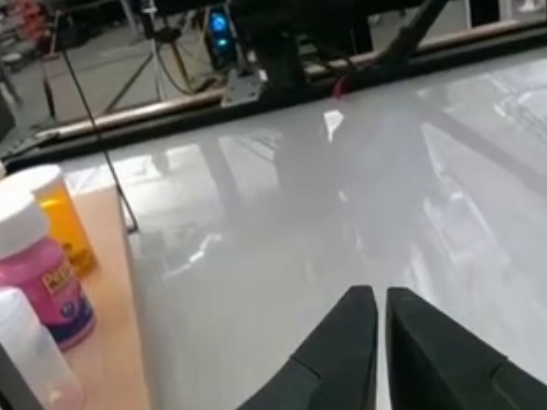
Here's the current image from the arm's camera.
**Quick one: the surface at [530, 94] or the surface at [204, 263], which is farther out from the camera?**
the surface at [530, 94]

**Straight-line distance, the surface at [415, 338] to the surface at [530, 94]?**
41.2 cm

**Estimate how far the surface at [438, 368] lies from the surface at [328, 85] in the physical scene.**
49.3 cm

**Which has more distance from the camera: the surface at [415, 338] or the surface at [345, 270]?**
the surface at [345, 270]

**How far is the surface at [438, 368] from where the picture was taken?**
7.0 cm

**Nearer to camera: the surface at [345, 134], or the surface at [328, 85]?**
the surface at [345, 134]

